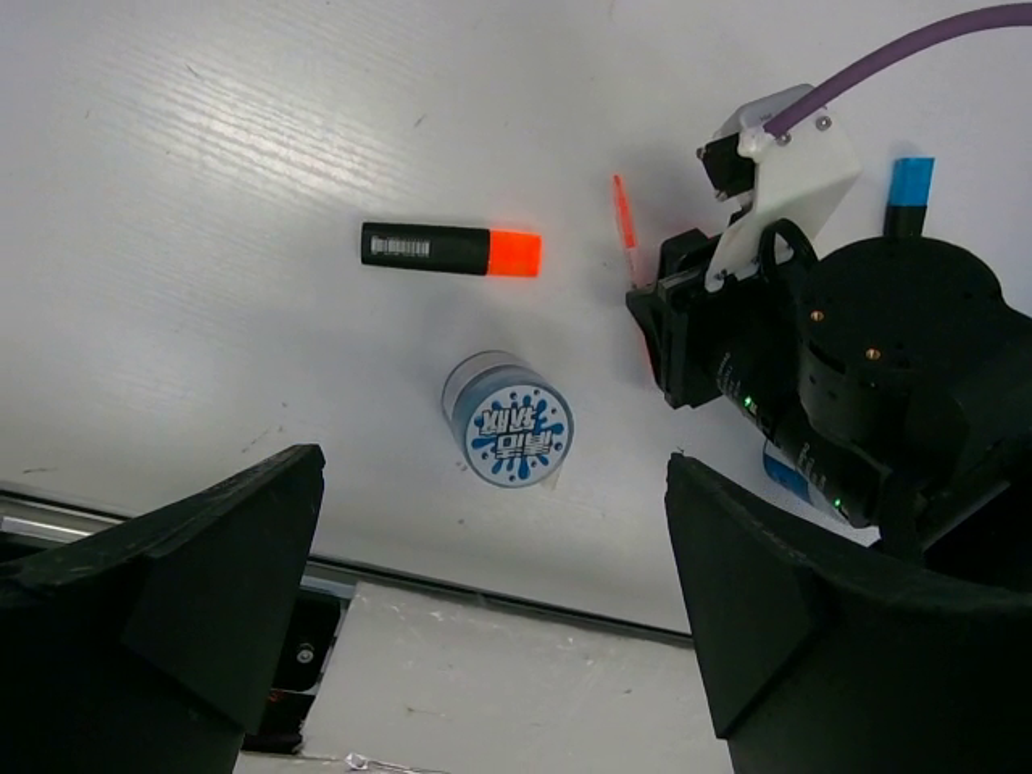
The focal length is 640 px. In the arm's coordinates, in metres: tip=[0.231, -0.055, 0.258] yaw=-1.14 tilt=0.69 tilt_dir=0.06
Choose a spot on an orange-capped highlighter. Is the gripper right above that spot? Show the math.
Orange-capped highlighter: pixel (399, 245)
Where the gripper would land: (389, 323)
Offset right in the image: about 0.006 m
Offset up in the image: about 0.046 m
Image right, in the arm's axes = (cos(yaw), sin(yaw)) = (cos(-1.14), sin(-1.14)) = (0.418, -0.909)
Image up, in the arm's axes = (-sin(yaw), cos(yaw)) = (0.909, 0.418)
Move = offset right * image right + offset up * image up = 0.006 * (0.418, -0.909) + 0.046 * (0.909, 0.418) = (0.044, 0.014) m
Target = tip + move = (0.231, -0.055) + (0.044, 0.014) = (0.275, -0.041) m
Distance to move = sqrt(0.044^2 + 0.014^2) = 0.046 m
Lined up (within 0.02 m)? 0.046 >= 0.02, so no
